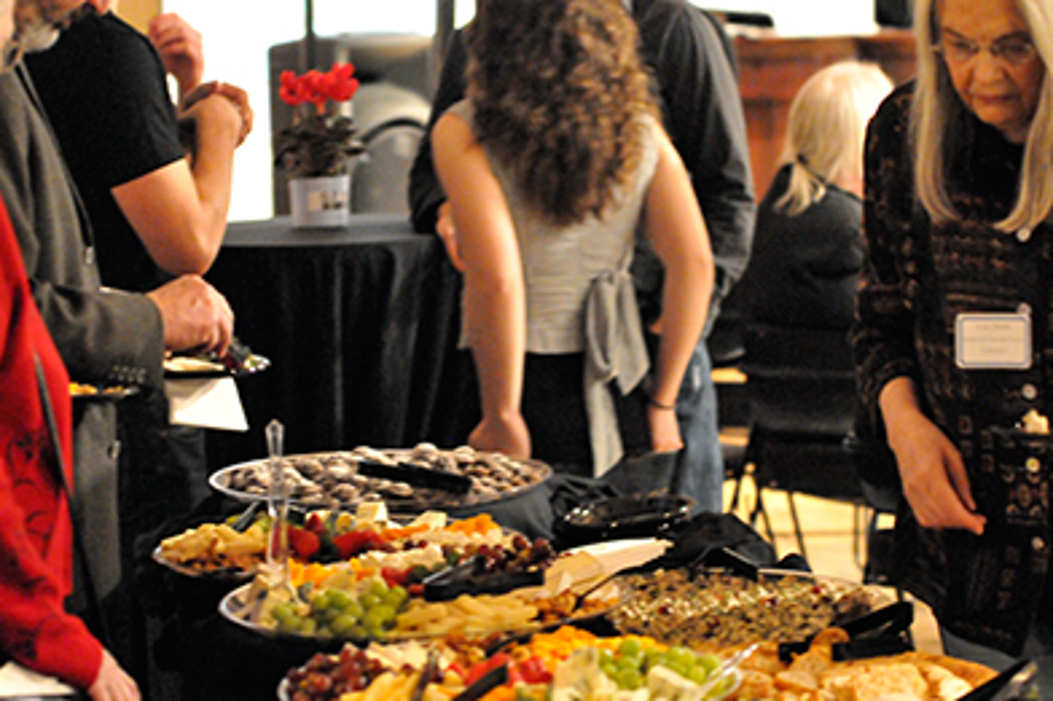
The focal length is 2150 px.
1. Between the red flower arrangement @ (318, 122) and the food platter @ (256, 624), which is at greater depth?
The red flower arrangement.
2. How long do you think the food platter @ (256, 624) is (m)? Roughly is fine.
0.4 metres.
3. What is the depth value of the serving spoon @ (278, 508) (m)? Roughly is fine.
2.4 metres.
